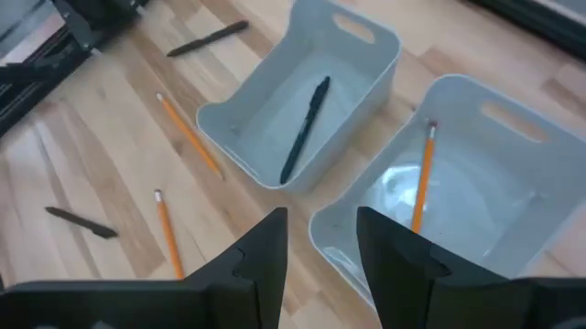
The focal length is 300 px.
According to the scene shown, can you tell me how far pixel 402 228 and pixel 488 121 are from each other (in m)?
0.243

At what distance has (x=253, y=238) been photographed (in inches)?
3.09

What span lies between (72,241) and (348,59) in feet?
1.483

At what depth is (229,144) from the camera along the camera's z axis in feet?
1.180

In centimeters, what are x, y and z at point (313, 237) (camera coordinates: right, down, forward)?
(1.7, 5.9, 25.0)

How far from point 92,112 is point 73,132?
43 millimetres

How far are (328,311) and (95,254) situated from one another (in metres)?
0.320

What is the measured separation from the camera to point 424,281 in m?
0.061

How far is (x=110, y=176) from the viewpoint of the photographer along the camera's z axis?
433 mm

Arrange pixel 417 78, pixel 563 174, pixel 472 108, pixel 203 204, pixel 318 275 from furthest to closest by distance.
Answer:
pixel 203 204 > pixel 417 78 > pixel 318 275 > pixel 472 108 > pixel 563 174

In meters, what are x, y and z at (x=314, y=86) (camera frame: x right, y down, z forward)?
(0.027, -0.103, 0.381)

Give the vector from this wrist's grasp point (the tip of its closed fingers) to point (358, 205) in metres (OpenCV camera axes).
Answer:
(0.059, 0.023, 0.211)

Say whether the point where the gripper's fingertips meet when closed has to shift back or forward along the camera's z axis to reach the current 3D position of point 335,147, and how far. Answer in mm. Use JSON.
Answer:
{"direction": "forward", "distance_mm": 194}

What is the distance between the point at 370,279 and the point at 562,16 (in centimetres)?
38.7

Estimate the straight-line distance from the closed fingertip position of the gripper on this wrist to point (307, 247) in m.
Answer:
0.229

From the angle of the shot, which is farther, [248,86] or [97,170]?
[97,170]

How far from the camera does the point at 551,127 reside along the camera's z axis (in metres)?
0.226

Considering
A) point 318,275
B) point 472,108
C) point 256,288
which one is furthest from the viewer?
point 318,275

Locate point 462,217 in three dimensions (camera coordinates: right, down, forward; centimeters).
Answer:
(16.6, 5.0, 29.1)

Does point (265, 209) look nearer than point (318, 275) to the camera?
No

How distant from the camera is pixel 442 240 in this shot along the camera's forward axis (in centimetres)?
29.0

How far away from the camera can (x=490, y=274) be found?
0.200ft

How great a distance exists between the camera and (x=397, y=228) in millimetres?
85

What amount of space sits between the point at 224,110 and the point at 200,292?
1.078ft

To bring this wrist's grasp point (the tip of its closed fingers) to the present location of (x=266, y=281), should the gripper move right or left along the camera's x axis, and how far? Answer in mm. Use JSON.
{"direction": "left", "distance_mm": 17}

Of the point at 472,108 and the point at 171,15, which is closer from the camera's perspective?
the point at 472,108

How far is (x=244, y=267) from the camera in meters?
0.064
